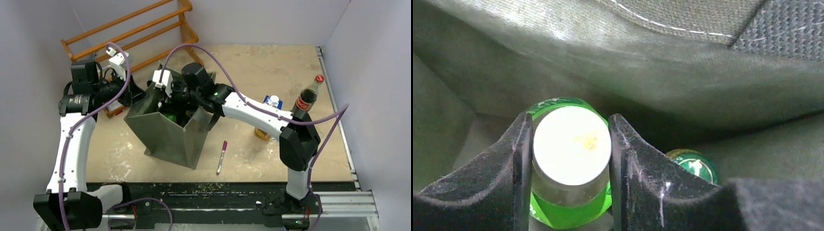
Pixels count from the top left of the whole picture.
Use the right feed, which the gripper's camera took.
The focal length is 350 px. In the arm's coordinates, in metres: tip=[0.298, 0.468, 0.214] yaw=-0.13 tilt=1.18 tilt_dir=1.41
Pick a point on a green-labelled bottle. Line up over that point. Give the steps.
Green-labelled bottle: at (569, 143)
Spot straight below the gripper: (572, 120)
Error right in the image ≈ -0.002 m
Error up in the image ≈ -0.012 m
Image right, in the arm's axes = (cos(yaw), sin(yaw)) = (cos(-0.13), sin(-0.13)) = (0.992, -0.130)
Image up, in the arm's axes = (-sin(yaw), cos(yaw)) = (0.130, 0.992)
Move = error right × image right + error up × image up = -0.002 × (0.992, -0.130) + (-0.012) × (0.130, 0.992) = (-0.004, -0.012) m
Goal = tip + move = (0.298, 0.468) + (-0.004, -0.012) = (0.294, 0.456) m
Distance to move = √((-0.004)² + (-0.012)²) = 0.013 m
Lined up before moving (within 0.02 m)? 0.013 < 0.02, so yes
